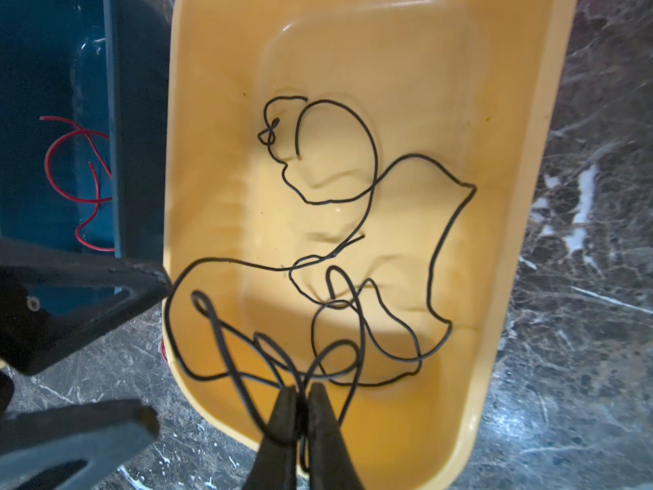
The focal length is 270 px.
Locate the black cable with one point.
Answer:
(376, 170)

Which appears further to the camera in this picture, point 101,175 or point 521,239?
point 101,175

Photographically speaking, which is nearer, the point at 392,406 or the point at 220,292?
the point at 392,406

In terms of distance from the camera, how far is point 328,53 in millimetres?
169

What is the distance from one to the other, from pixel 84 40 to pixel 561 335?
416 millimetres

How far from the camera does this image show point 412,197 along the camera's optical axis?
0.164m

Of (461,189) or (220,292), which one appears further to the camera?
(220,292)

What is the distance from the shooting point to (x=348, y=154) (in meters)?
0.173

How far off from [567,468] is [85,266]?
24.8cm

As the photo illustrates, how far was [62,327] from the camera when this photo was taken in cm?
10.9

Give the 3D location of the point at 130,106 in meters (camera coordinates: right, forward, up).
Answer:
(-0.123, 0.162, 0.082)

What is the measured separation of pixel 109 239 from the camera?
258 mm

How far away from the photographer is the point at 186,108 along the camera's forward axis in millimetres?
142

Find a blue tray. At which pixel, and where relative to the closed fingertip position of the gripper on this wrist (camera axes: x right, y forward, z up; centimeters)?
[132, 127], offset (-11.5, 7.0, 12.0)

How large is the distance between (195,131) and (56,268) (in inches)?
3.69

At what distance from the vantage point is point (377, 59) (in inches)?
6.34

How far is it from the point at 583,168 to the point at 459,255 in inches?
2.60

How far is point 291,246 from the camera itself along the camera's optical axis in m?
0.193

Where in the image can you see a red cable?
[47, 168]

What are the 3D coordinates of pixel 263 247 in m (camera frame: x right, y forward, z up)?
(-0.047, 0.200, -0.002)
